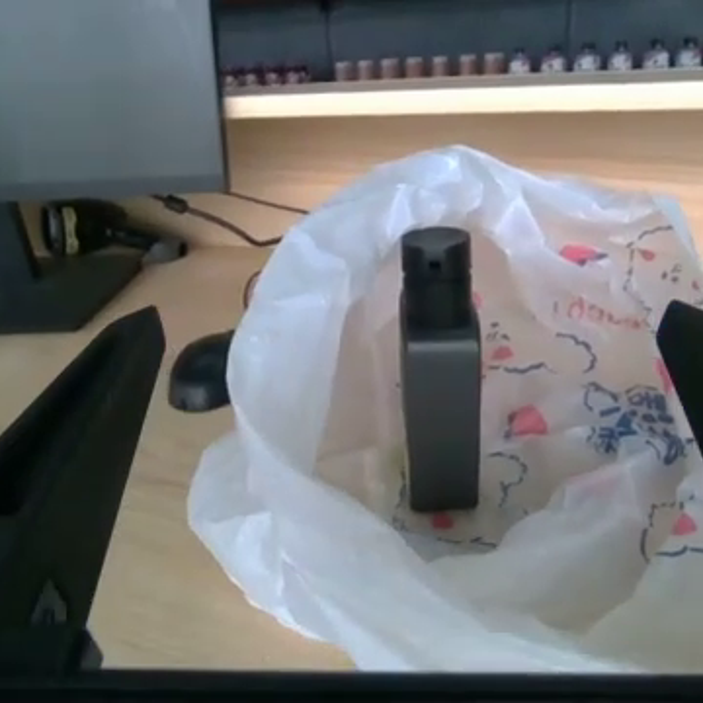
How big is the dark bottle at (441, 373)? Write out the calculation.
True span ≈ 13.8 cm
Edges: (441, 227), (441, 510)
Span in the image = 510 - 227 = 283 px
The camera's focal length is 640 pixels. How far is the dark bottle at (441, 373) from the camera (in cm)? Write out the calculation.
Depth = focal length * true span / span in the image = 640 * 13.8 / 283 = 31.2 cm
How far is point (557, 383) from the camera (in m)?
0.397
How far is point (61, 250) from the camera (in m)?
0.744
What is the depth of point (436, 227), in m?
0.295
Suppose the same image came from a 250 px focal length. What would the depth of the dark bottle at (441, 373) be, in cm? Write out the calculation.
Depth = focal length * true span / span in the image = 250 * 13.8 / 283 = 12.2 cm
